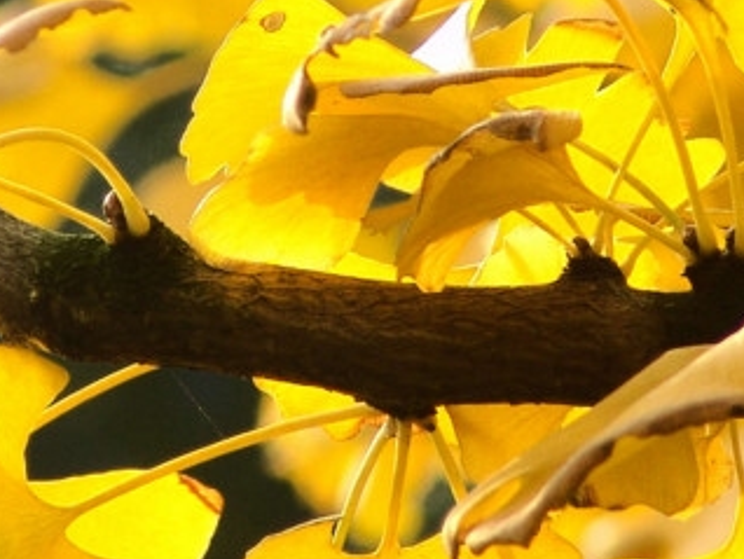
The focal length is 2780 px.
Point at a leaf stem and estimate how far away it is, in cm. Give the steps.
Position in the image: (223, 450)
Opposite edges: (71, 508), (368, 405)
Size in the image = √((368 - 71)² + (508 - 405)²) = 314 px
Actual size ≈ 3.8 cm
Distance from the camera = focal length × actual size / size in the image = 2780 × 3.8 / 314 = 33.6 cm
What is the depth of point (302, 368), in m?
0.322
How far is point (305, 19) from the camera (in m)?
0.336
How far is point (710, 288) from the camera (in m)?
0.323
